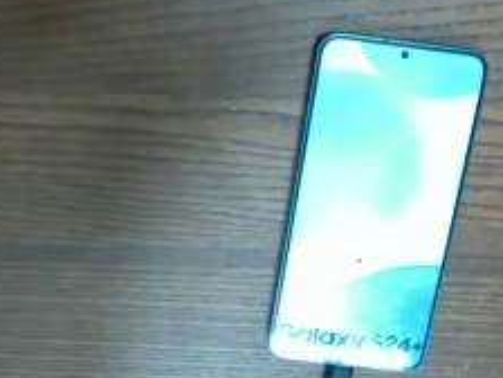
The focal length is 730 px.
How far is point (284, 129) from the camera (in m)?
0.332
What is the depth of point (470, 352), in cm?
35.9
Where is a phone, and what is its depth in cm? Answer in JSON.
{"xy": [396, 88], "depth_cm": 31.9}
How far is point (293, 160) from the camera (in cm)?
33.5
